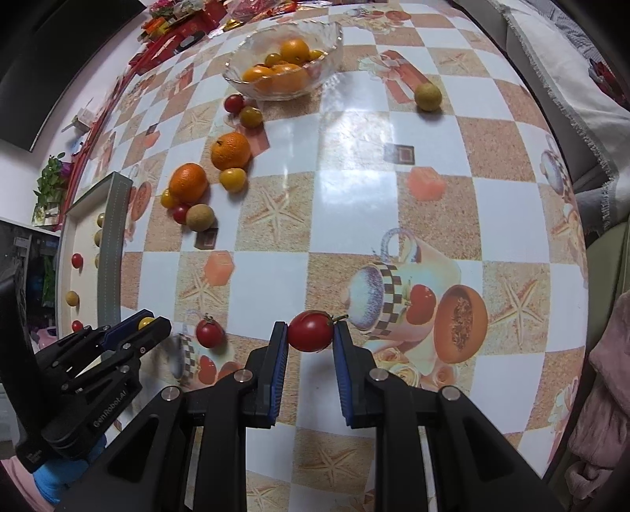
Of pixel <123, 171> and pixel <338, 277>, the one with the larger depth is pixel <123, 171>.
The red tomato seen at <311, 331> sits 11 cm from the camera.
The segment joining pixel <113, 176> and the red tomato seen at <311, 331> has a length of 31 cm.
Pixel <375, 392> and pixel <123, 171> are 41 cm apart.
Given pixel <113, 176> and pixel <375, 392>, the farther one from the lens is pixel <113, 176>.
Of the two, pixel <152, 359> and pixel <398, 207>, the farther is pixel <152, 359>.
